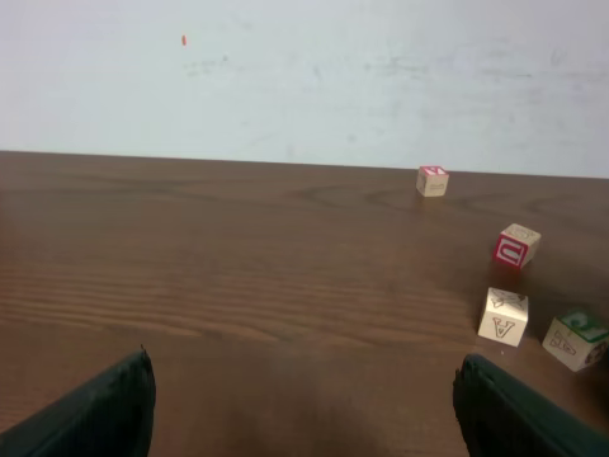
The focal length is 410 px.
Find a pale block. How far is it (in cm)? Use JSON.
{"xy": [504, 319], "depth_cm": 31.0}
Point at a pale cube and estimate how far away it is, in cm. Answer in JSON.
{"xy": [577, 337], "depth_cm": 29.1}
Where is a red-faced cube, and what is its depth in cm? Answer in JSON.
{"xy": [519, 240], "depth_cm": 39.0}
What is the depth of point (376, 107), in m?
0.56
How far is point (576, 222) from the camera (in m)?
0.48
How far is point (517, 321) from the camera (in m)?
0.31
